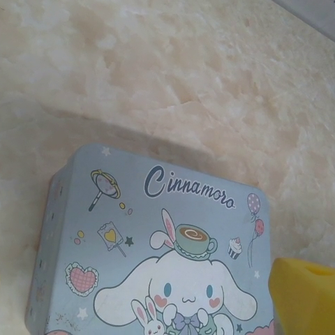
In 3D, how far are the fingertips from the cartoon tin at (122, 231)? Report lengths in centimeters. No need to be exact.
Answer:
7
